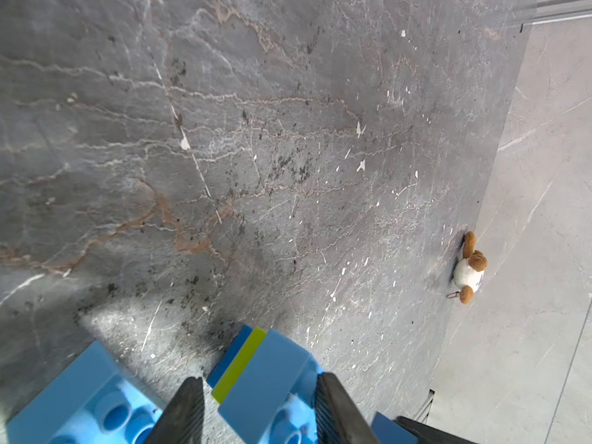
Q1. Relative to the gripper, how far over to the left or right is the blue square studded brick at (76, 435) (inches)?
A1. 2.1 in to the left

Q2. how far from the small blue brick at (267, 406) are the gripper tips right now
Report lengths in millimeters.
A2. 10 mm

